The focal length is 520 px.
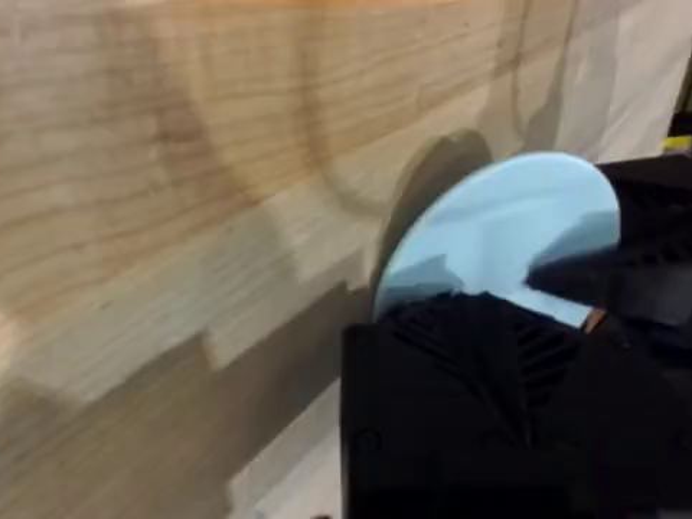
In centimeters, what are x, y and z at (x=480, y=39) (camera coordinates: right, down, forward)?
(4.9, -8.0, 19.5)

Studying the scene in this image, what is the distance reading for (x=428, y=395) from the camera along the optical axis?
138 mm

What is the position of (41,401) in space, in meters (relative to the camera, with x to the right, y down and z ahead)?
(-0.056, 0.026, 0.094)

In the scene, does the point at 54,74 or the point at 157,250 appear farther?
the point at 157,250

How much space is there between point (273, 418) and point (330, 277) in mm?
46

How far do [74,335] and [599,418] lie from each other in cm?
12.4

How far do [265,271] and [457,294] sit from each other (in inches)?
2.96

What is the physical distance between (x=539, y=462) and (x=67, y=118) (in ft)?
0.357

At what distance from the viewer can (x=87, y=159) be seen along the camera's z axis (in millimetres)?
88

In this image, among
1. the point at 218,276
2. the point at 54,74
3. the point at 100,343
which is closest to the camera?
the point at 54,74

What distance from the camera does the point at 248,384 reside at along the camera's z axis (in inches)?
5.64

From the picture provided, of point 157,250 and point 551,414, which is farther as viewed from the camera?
point 551,414

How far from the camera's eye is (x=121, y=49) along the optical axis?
0.088m

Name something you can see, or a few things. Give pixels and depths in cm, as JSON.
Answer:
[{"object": "plate", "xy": [506, 216], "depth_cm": 19.1}]

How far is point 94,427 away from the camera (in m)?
0.106

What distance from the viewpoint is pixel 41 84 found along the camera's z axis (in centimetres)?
7.9

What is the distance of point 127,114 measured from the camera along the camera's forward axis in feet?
0.301

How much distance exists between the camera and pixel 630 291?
21.7 cm
